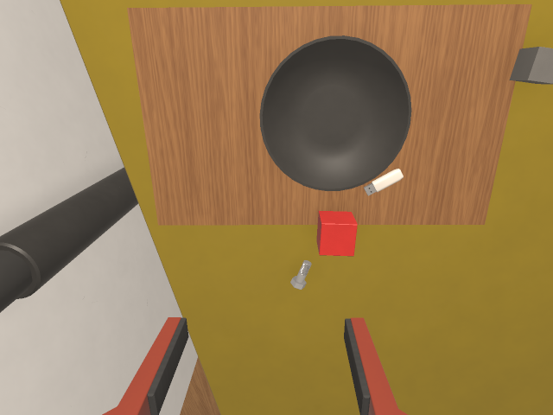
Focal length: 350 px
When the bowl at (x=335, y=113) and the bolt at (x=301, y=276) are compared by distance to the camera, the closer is the bowl.
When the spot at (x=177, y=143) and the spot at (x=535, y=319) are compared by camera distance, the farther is the spot at (x=535, y=319).
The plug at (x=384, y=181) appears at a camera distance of forty-three centimetres.
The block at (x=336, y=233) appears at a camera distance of forty-two centimetres.
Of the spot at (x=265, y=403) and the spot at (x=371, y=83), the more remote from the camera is the spot at (x=265, y=403).
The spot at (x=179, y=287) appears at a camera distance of fifty-one centimetres.
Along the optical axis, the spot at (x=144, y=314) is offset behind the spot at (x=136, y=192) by forty-two centimetres.
